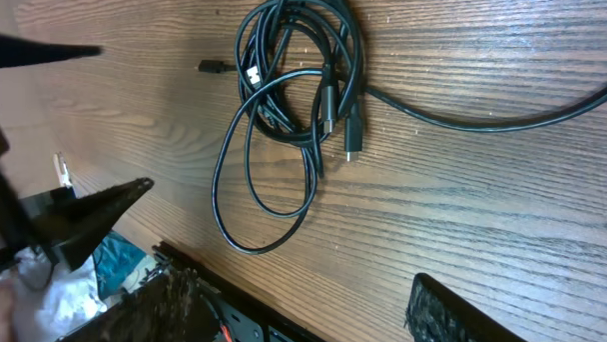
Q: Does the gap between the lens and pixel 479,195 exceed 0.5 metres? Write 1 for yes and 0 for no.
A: 0
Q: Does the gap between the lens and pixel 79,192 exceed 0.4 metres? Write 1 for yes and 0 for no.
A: 1
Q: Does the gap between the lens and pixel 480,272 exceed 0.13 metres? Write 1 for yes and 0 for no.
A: 1
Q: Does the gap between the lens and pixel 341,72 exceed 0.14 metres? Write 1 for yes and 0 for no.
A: 1
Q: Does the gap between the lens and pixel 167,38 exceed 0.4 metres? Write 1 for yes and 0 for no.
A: 0
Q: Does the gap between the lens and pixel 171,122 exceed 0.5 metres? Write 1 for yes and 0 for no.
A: 0
